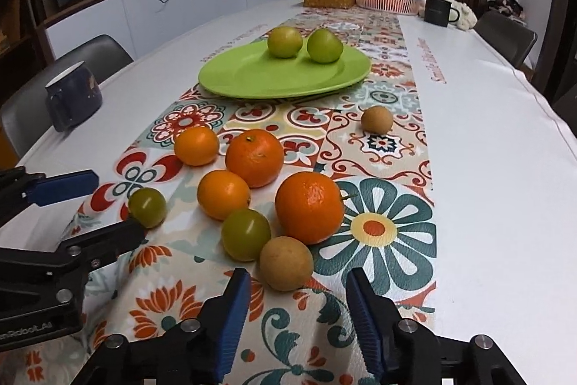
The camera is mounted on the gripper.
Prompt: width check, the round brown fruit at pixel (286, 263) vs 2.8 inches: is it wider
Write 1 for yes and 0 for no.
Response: 0

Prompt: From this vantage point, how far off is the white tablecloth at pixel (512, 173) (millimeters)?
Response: 195 millimeters

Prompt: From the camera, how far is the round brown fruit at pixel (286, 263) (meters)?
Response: 0.127 meters

